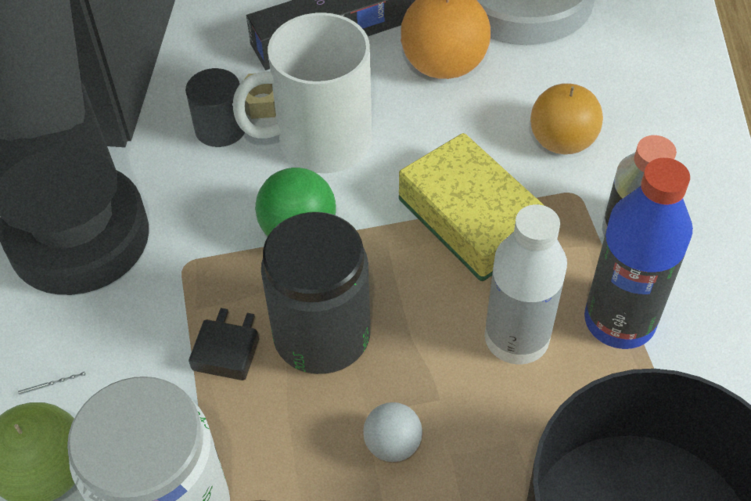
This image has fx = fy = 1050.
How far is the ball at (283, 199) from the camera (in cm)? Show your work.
Physical size: about 6.3 cm
Endpoints: (255, 209), (329, 185)
Apparent size = sqrt((329 - 255)^2 + (209 - 185)^2) = 78 px
Distance from the camera = focal length * physical size / apparent size = 1050 * 6.3 / 78 = 84.8 cm
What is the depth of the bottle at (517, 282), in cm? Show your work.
Physical size: about 5.0 cm
Endpoints: (492, 278), (561, 290)
Apparent size = sqrt((561 - 492)^2 + (290 - 278)^2) = 70 px
Distance from the camera = focal length * physical size / apparent size = 1050 * 5.0 / 70 = 75.0 cm
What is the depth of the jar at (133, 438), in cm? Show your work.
Physical size: about 8.8 cm
Endpoints: (68, 438), (212, 438)
Apparent size = 212 - 68 = 144 px
Distance from the camera = focal length * physical size / apparent size = 1050 * 8.8 / 144 = 64.2 cm
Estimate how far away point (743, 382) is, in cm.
81.0
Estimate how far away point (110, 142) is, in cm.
95.5
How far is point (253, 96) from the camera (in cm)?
96.6
